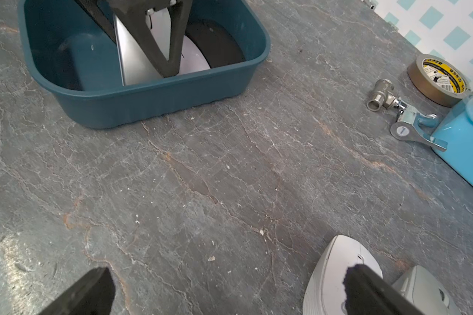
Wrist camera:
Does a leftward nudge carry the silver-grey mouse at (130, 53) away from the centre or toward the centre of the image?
away from the centre

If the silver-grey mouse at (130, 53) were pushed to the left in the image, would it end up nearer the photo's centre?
no

